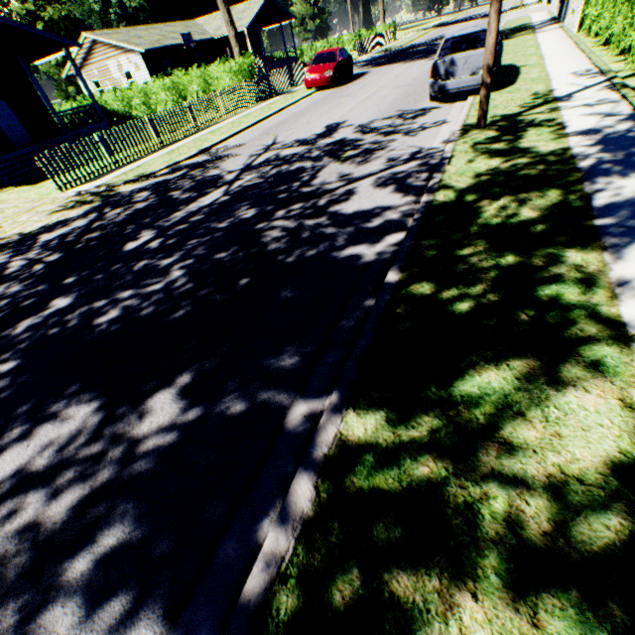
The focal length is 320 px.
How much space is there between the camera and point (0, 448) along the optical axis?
3066 millimetres

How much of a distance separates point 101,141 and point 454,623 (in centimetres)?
1587

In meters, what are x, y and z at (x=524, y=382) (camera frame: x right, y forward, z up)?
(1.57, 2.41, -0.49)

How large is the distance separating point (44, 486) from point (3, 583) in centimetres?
66

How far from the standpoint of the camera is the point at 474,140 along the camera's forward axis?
666 centimetres

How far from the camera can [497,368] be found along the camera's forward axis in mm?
2539

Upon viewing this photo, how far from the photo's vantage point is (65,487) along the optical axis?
103 inches

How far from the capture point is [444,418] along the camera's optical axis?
7.61ft

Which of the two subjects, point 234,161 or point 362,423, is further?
point 234,161

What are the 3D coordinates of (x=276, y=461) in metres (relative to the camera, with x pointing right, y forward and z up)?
(-0.32, 2.45, -1.11)

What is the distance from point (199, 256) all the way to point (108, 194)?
6.73 metres

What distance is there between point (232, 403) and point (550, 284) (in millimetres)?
3275

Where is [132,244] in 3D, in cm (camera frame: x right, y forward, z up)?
(-369, 632, 145)

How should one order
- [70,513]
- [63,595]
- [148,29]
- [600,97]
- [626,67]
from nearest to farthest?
[63,595] < [70,513] < [600,97] < [626,67] < [148,29]

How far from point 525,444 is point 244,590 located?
194 cm

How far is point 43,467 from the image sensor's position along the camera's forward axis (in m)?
2.81

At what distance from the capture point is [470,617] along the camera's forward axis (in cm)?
155

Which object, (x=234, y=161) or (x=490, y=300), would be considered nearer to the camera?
(x=490, y=300)

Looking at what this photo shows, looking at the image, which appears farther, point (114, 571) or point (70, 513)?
point (70, 513)

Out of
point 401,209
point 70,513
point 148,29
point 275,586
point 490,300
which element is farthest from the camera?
point 148,29

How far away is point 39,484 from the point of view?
2.70 meters

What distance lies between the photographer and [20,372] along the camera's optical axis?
392 cm

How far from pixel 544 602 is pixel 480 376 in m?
1.35
